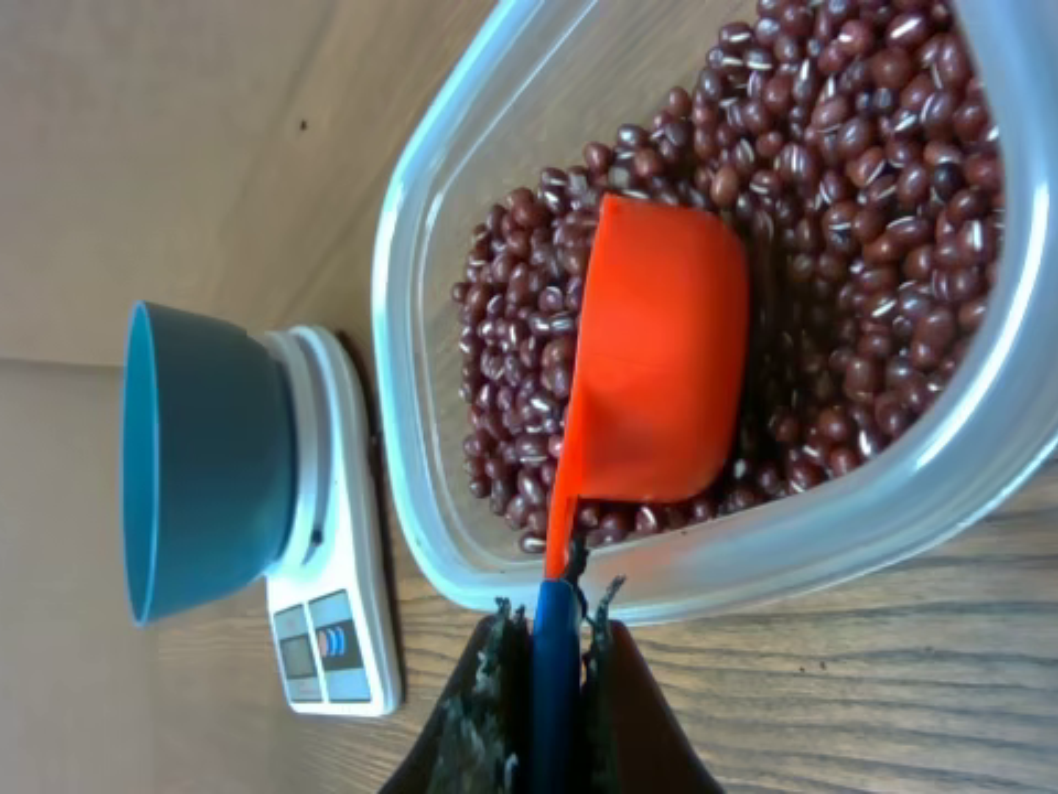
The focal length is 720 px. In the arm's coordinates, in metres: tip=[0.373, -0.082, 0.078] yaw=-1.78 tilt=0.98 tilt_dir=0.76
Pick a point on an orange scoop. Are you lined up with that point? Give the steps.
Orange scoop: pixel (662, 329)
Spot straight below the gripper: (697, 626)
Gap right in the picture ≈ -0.012 m
Gap up in the picture ≈ 0.048 m
Picture right, in the arm's axes = (cos(yaw), sin(yaw)) = (cos(-1.78), sin(-1.78)) = (-0.208, -0.978)
Picture up, in the arm's axes = (-sin(yaw), cos(yaw)) = (0.978, -0.208)
Move = gap right × picture right + gap up × picture up = -0.012 × (-0.208, -0.978) + 0.048 × (0.978, -0.208) = (0.049, 0.002) m
New position = tip + move = (0.373, -0.082) + (0.049, 0.002) = (0.422, -0.080) m
Length of the move = √(0.049² + 0.002²) = 0.049 m
Lined up (within 0.02 m)? 0.049 ≥ 0.02, so no
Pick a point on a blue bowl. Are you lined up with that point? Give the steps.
Blue bowl: pixel (208, 415)
Spot straight below the gripper: (697, 626)
Gap right in the picture ≈ -0.282 m
Gap up in the picture ≈ 0.037 m
Picture right, in the arm's axes = (cos(yaw), sin(yaw)) = (cos(-1.78), sin(-1.78)) = (-0.208, -0.978)
Picture up, in the arm's axes = (-sin(yaw), cos(yaw)) = (0.978, -0.208)
Move = gap right × picture right + gap up × picture up = -0.282 × (-0.208, -0.978) + 0.037 × (0.978, -0.208) = (0.095, 0.268) m
New position = tip + move = (0.373, -0.082) + (0.095, 0.268) = (0.468, 0.186) m
Length of the move = √(0.095² + 0.268²) = 0.284 m
Lined up (within 0.02 m)? 0.284 ≥ 0.02, so no
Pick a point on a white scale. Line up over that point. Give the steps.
White scale: pixel (329, 605)
Spot straight below the gripper: (697, 626)
Gap right in the picture ≈ -0.301 m
Gap up in the picture ≈ -0.060 m, after correcting for the viewing angle (in raw pixels, the point is above the landing spot)
Picture right, in the arm's axes = (cos(yaw), sin(yaw)) = (cos(-1.78), sin(-1.78)) = (-0.208, -0.978)
Picture up, in the arm's axes = (-sin(yaw), cos(yaw)) = (0.978, -0.208)
Move = gap right × picture right + gap up × picture up = -0.301 × (-0.208, -0.978) + (-0.060) × (0.978, -0.208) = (0.004, 0.307) m
New position = tip + move = (0.373, -0.082) + (0.004, 0.307) = (0.377, 0.225) m
Length of the move = √(0.004² + 0.307²) = 0.307 m
Lined up to begin with (within 0.02 m)? 0.307 ≥ 0.02, so no
